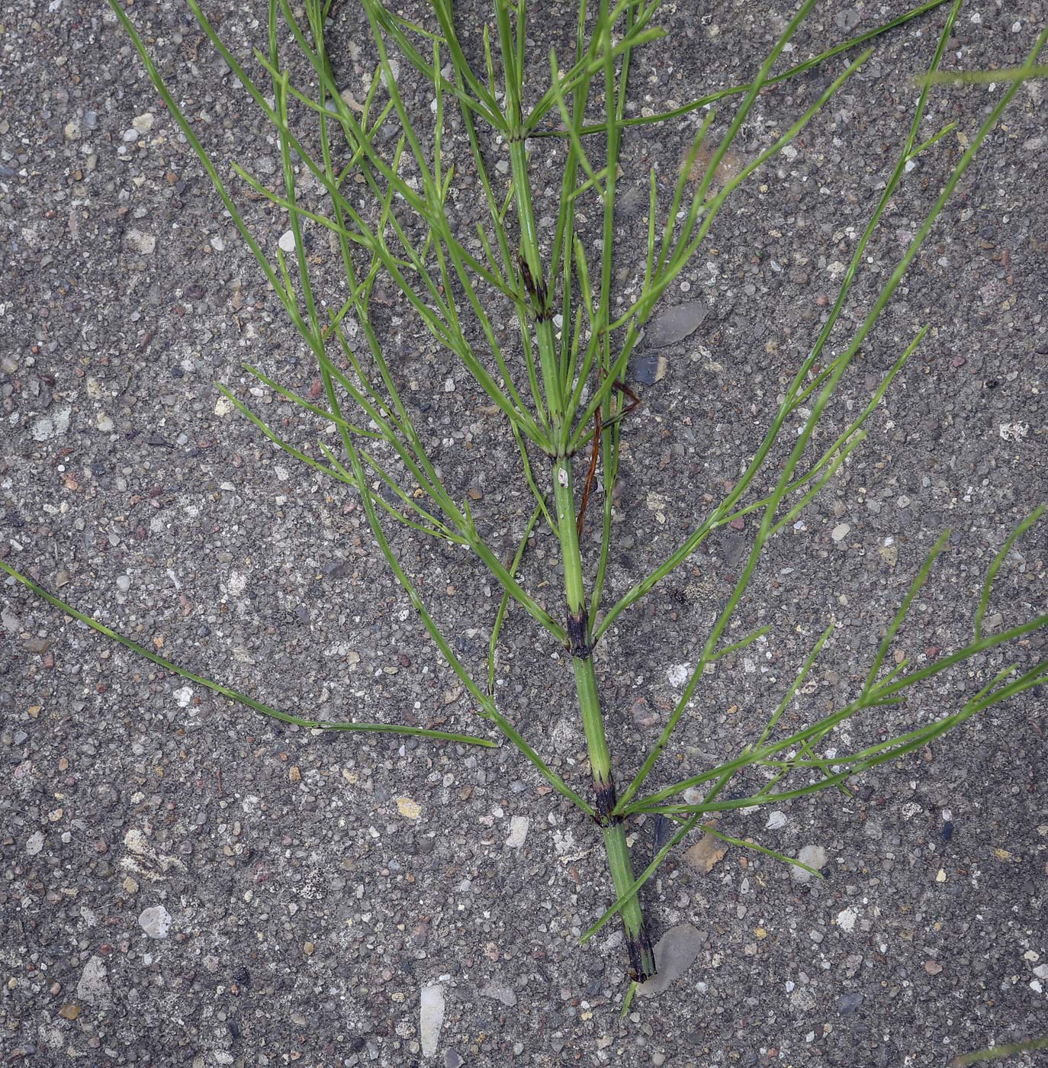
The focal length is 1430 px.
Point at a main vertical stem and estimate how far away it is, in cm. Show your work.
Location: (596, 726)
Endpoints: (554, 461), (639, 979)
Apparent size = sqrt((639 - 554)**2 + (979 - 461)**2) = 525 px
True size ~ 10.1 cm
Distance from the camera = focal length * true size / apparent size = 1430 * 10.1 / 525 = 27.5 cm
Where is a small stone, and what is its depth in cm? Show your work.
Location: (431, 1018)
Endpoints: (427, 1056), (434, 982)
Apparent size = sqrt((434 - 427)**2 + (1056 - 982)**2) = 74 px
True size ~ 1.5 cm
Distance from the camera = focal length * true size / apparent size = 1430 * 1.5 / 74 = 29.0 cm
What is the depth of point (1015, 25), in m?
0.282
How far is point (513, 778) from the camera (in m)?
0.288
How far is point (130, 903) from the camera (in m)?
0.289
